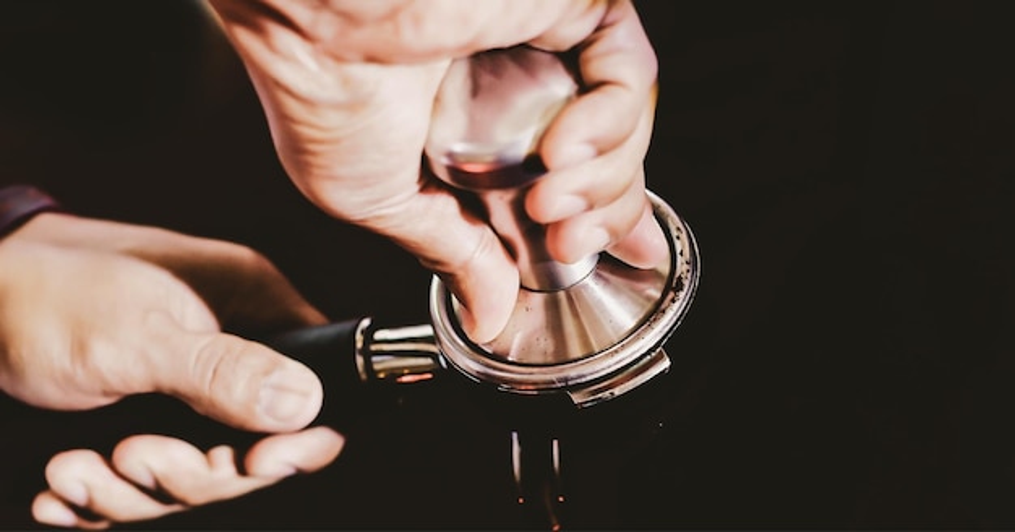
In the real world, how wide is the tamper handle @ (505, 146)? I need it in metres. 0.040 m
